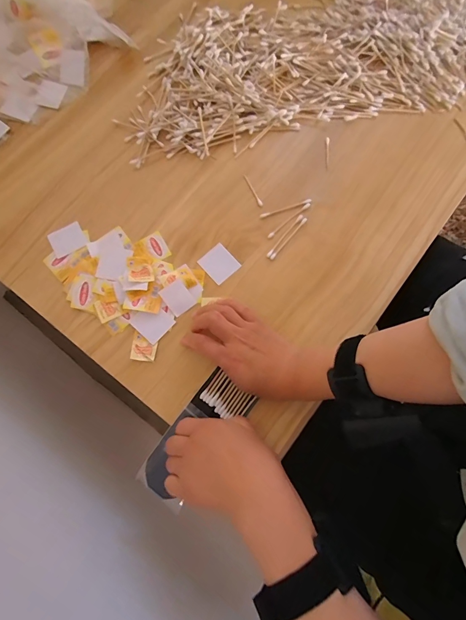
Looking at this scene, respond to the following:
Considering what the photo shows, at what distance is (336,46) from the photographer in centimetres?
48.2

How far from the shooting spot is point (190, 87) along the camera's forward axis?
0.468 meters

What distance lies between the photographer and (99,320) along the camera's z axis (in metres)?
0.405

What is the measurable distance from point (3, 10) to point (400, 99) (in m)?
0.598

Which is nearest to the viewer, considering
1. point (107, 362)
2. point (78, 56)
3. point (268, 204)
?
point (107, 362)

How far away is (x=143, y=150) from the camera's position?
461 millimetres

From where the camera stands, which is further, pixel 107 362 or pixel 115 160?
pixel 115 160

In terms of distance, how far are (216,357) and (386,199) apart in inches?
12.16

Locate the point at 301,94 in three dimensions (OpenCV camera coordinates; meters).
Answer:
(0.098, -0.307, 0.477)

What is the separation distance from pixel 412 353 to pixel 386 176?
0.298 metres

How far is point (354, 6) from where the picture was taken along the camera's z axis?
50.8 cm

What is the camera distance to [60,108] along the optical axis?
49.0 centimetres

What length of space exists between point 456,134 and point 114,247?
486mm

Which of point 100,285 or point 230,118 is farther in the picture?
point 230,118

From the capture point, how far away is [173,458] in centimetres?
32.9

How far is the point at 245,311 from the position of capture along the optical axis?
1.242ft

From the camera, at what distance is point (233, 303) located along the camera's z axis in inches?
14.87

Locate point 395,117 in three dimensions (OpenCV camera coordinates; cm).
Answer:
(22.7, -26.9, 46.6)

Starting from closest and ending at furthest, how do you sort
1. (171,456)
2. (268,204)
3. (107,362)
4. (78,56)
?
(171,456) → (107,362) → (268,204) → (78,56)

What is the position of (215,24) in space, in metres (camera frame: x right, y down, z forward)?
(-0.026, -0.422, 0.496)

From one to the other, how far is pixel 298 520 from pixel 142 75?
60.0 centimetres

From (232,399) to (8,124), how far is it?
1.651ft
